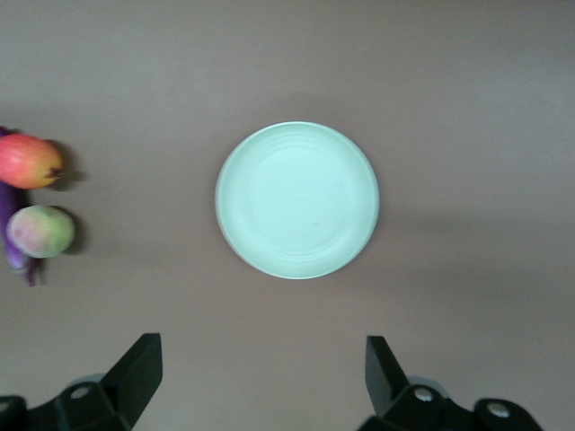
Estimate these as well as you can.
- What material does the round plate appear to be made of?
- It appears to be plastic.
- The red fruit located at <29, 161> is less than 40 inches from camera, true?
- Yes
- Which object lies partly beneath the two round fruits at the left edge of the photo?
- A purple, elongated object resembling an eggplant lies partly beneath the two fruits.
- The green plate located at <296, 199> is how far from the eggplant located at <7, 202>? [inches]
- 17.2 inches
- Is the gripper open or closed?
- The gripper is open.
